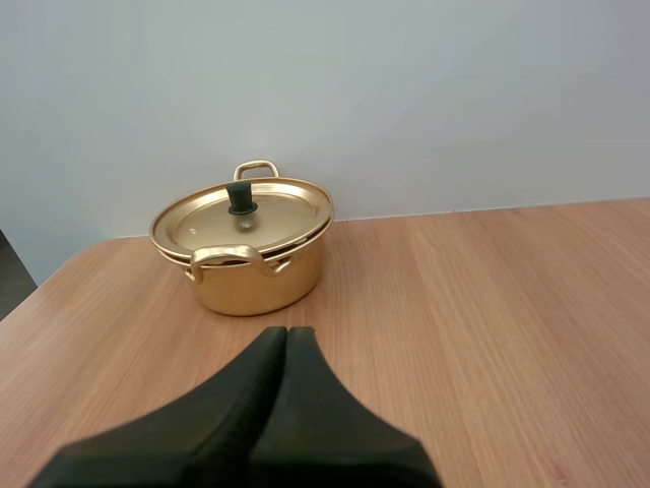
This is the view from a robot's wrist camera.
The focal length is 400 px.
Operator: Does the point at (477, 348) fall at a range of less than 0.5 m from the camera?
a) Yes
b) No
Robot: a) Yes
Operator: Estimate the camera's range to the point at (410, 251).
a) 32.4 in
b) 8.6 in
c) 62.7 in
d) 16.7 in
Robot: d) 16.7 in
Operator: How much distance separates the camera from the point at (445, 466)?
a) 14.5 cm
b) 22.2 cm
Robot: b) 22.2 cm
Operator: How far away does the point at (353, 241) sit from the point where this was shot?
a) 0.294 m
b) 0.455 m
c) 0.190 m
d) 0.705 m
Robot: b) 0.455 m
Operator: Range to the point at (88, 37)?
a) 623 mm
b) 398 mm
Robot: b) 398 mm
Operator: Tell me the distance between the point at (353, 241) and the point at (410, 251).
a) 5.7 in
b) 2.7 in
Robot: b) 2.7 in
